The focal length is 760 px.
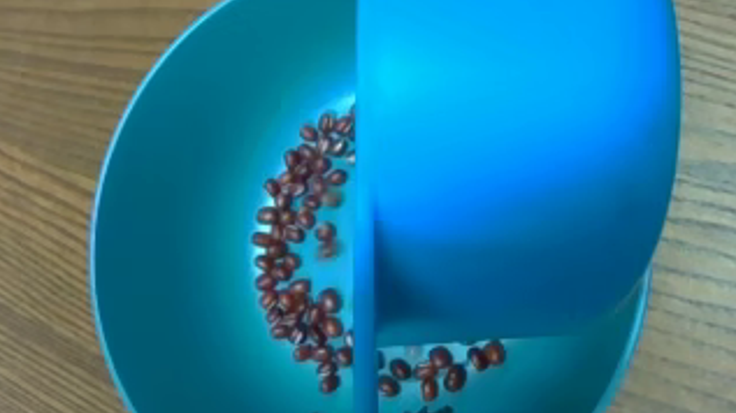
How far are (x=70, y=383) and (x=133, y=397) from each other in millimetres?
145

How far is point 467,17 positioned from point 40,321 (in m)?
0.332

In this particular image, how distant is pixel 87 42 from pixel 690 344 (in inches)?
12.16

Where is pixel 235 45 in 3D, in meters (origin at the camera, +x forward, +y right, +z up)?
(0.246, -0.043, 0.053)

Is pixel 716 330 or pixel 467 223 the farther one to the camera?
pixel 716 330

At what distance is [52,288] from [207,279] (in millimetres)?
133

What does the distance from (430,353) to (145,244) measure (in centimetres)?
10.3

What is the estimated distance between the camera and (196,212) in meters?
0.273

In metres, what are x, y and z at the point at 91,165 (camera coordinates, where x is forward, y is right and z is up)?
(0.367, -0.134, 0.020)

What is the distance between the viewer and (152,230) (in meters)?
0.257

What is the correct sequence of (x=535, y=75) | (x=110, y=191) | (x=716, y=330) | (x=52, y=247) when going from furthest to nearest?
(x=52, y=247) > (x=716, y=330) > (x=110, y=191) > (x=535, y=75)

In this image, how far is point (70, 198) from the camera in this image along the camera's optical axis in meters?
0.369

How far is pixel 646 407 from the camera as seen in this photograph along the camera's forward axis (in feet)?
0.899

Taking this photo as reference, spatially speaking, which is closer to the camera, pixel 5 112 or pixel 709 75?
pixel 709 75

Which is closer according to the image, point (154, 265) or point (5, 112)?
point (154, 265)

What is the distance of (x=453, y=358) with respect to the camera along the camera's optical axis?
0.260 meters

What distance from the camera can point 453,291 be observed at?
0.098 m

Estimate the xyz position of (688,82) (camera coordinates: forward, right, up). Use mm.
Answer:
(283, 122, 48)

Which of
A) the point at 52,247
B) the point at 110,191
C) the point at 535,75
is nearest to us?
the point at 535,75

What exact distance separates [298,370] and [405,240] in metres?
0.187

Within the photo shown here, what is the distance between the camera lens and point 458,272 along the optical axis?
9.6 centimetres

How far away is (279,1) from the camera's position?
23.6 cm

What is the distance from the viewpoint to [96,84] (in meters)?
0.372
